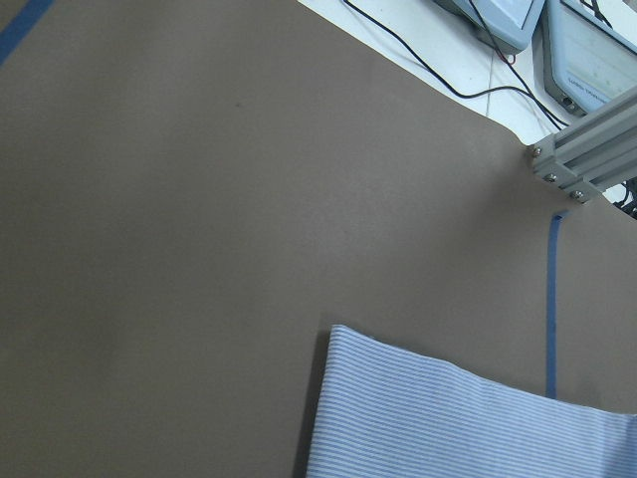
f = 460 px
Input: Identify the one closer to the camera: pixel (65, 80) or pixel (603, 413). Format: JSON
Output: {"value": "pixel (65, 80)"}
Input: Does pixel (436, 281) appear closer to the camera than pixel (216, 318) in this picture? Format: JSON
Output: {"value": false}
Input: ok so pixel (21, 434) and pixel (384, 197), which one is further away from the camera in this shot
Format: JSON
Output: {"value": "pixel (384, 197)"}
Input: Roughly how far is pixel (65, 80) from pixel (216, 318) in the actual scene? (Unit: centimeters) Format: JSON
Output: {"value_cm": 15.2}
Input: What distance is there between pixel (21, 434) and pixel (384, 197)? (Unit: centimeters) Format: JSON
Output: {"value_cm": 24.2}
Input: camera to pixel (364, 190) distance pls
(Unit: centimeters) Format: JSON
Output: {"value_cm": 31.7}
Input: How far apart are pixel (436, 281) and pixel (364, 190) in real space, point to point? (Unit: centimeters) Format: JSON
Output: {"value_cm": 7.9}
